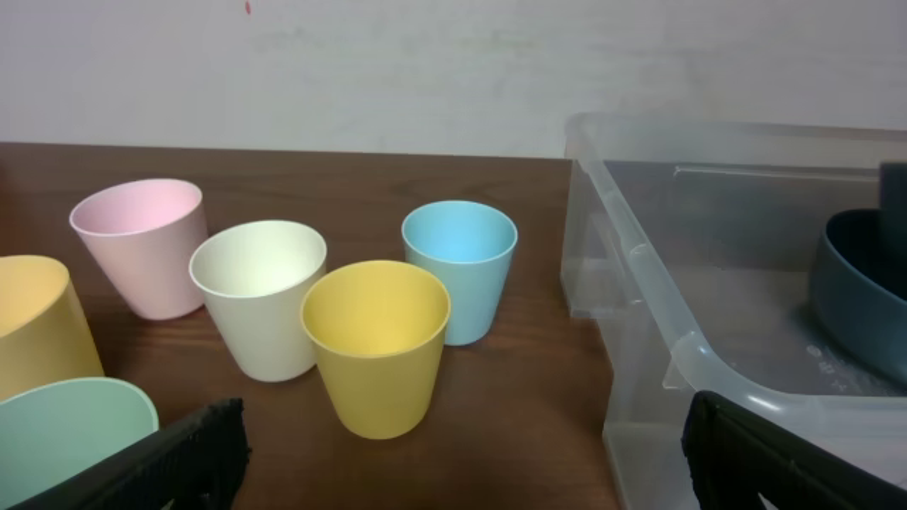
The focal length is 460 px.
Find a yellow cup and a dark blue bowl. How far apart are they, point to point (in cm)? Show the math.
Yellow cup: pixel (376, 306), depth ≈ 27.9 cm
Dark blue bowl: pixel (860, 310), depth ≈ 30.6 cm
Offset in the image plane ≈ 32.0 cm
Depth offset = 30.6 - 27.9 = 2.7 cm
Total distance = √(offset in the image plane² + depth offset²) = √(32.0² + 2.7²) = 32.1 cm
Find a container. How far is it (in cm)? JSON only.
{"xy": [706, 199], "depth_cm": 37.6}
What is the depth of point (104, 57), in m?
0.524
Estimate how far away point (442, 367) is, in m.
0.317
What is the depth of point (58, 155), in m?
0.555
